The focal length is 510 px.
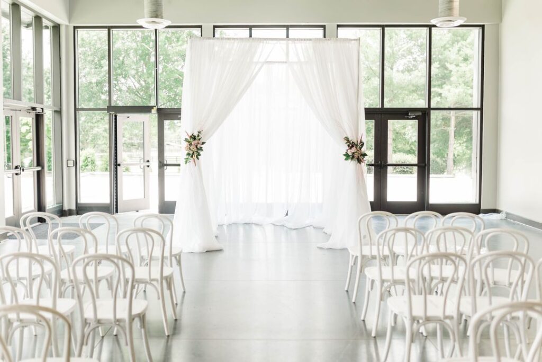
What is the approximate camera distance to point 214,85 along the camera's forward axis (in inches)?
293

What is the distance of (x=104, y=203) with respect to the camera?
10586 mm

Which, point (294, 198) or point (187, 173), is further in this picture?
point (294, 198)

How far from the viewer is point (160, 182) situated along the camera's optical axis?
34.1 feet

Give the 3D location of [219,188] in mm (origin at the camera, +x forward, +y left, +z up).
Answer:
(8914, 893, -130)

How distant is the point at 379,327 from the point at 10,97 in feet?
23.5

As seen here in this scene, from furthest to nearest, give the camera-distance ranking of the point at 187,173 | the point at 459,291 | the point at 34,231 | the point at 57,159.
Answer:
1. the point at 57,159
2. the point at 34,231
3. the point at 187,173
4. the point at 459,291

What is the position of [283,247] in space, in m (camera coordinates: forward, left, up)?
(7.30, -0.19, -0.96)

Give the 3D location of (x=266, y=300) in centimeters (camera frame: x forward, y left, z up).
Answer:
(480, 4, -113)

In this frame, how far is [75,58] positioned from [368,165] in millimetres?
6309

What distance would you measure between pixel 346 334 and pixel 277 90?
5.99m

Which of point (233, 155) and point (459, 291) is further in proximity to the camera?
point (233, 155)

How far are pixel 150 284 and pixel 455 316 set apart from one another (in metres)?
2.28

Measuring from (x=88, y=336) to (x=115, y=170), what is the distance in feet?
24.3

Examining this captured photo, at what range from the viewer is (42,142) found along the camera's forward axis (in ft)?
31.0

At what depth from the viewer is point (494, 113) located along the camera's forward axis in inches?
405

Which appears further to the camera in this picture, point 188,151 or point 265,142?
point 265,142

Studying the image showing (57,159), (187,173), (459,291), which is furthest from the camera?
(57,159)

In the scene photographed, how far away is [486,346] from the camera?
366cm

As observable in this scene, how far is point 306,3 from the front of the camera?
10031 mm

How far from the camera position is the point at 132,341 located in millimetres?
3127

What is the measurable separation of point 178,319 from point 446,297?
7.30 feet

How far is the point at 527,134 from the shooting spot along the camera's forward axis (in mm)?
9094
